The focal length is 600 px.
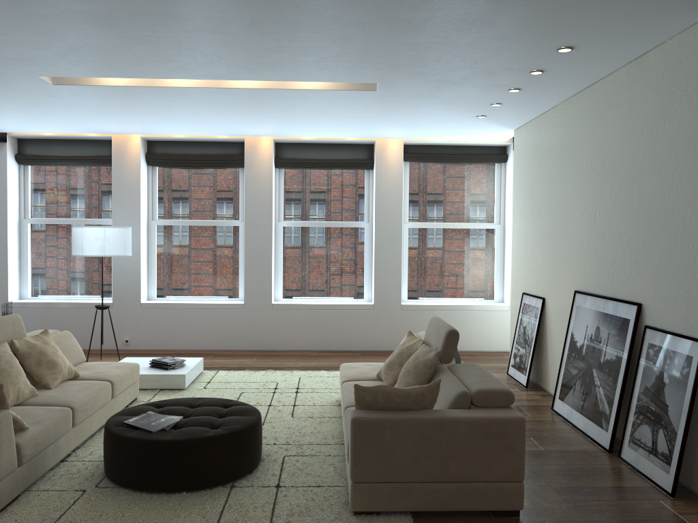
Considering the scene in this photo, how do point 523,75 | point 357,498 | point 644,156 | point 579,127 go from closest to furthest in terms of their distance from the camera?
point 357,498
point 644,156
point 523,75
point 579,127

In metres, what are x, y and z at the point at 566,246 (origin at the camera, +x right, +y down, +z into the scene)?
(2.13, -0.14, 5.94)

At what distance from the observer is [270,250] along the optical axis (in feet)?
28.1

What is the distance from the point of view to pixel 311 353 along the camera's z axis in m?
8.47

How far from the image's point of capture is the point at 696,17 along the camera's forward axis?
12.4ft

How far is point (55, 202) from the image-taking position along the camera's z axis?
8787 mm

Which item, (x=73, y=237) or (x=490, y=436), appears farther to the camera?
(x=73, y=237)

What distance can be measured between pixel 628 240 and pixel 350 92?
2811mm

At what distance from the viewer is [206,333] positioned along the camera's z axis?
28.1 ft

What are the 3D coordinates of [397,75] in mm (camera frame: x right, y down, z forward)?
(410, -1589, 5151)

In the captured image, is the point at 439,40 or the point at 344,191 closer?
the point at 439,40

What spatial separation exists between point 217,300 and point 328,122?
10.6ft

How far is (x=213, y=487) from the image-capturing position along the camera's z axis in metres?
3.81

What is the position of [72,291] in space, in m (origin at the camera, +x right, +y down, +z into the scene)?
(-4.03, 0.44, 8.81)

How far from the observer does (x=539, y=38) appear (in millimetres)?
4188

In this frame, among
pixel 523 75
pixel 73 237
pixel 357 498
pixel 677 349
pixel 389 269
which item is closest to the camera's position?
pixel 357 498

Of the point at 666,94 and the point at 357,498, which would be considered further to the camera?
the point at 666,94

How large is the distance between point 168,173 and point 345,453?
235 inches

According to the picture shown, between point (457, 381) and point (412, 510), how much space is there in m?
0.86

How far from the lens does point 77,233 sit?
7283 millimetres

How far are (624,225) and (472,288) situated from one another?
4.29m

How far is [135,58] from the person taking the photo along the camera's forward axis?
474 centimetres

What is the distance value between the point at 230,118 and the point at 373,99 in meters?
1.92
